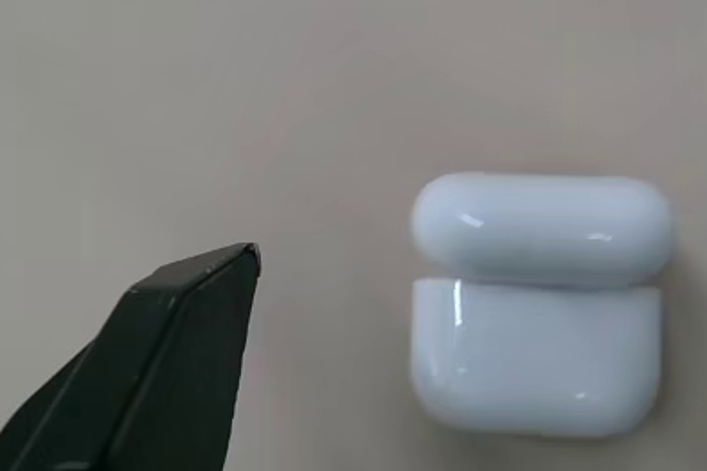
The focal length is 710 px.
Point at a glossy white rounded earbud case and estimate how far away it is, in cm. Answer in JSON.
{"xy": [531, 344], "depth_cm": 12.5}
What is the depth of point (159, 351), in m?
0.067
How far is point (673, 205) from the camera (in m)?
0.143
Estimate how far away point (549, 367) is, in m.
0.124
